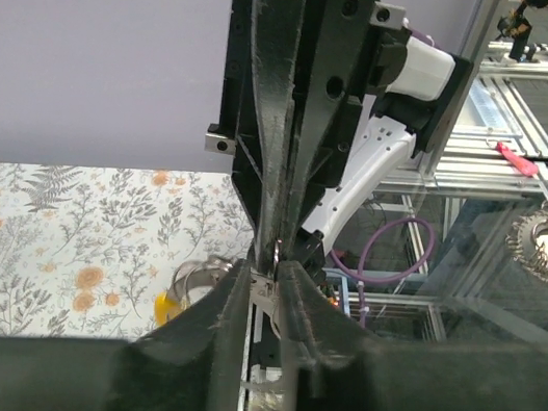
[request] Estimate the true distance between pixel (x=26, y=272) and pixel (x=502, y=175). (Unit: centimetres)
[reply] Around 84.5cm, point to point.
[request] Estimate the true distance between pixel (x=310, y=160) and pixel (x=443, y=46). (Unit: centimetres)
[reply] Around 57.4cm, point to point.
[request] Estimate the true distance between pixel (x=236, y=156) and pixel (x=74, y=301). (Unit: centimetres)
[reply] Around 45.4cm, point to point.
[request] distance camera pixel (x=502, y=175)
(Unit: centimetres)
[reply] I'd estimate 78.0cm.
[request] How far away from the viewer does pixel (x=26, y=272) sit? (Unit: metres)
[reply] That's 0.586m.
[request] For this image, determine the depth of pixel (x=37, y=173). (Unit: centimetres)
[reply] 73.9cm from the camera.
